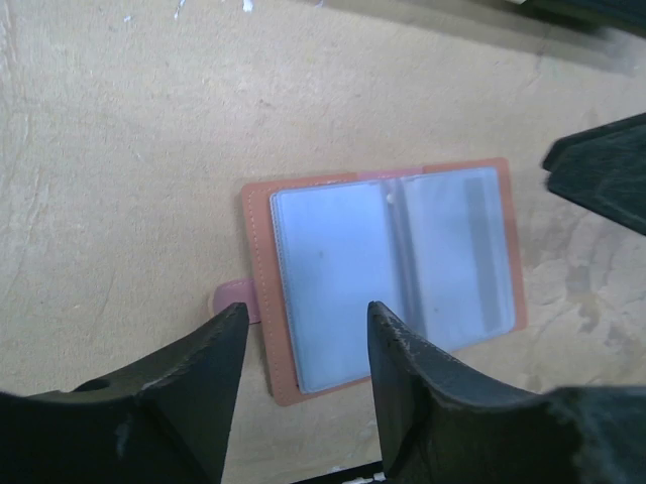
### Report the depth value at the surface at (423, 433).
It's 2.9 inches away.

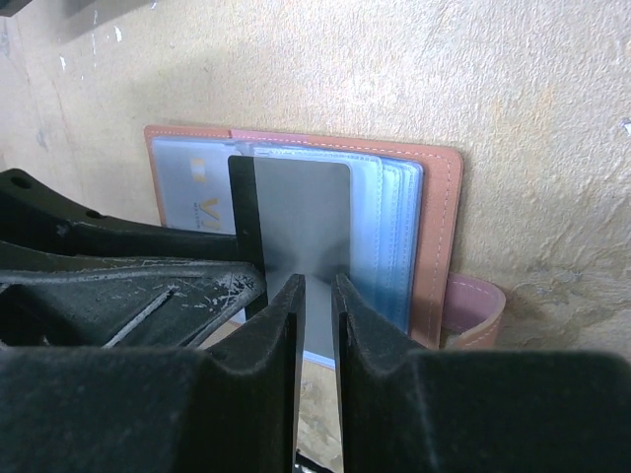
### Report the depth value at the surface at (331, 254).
It's 5.8 inches away.

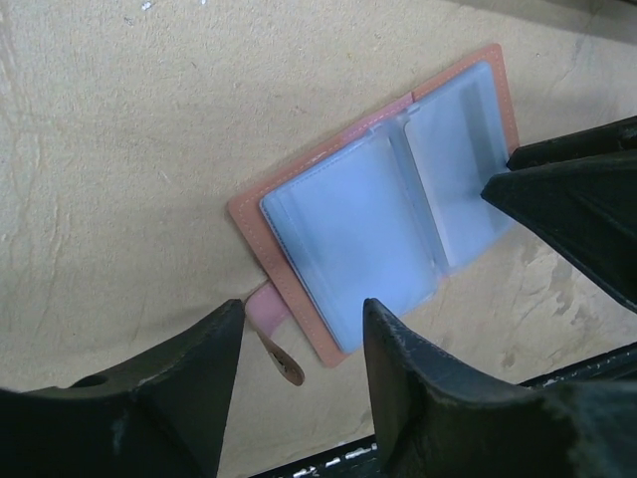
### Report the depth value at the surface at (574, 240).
It's 6.5 inches away.

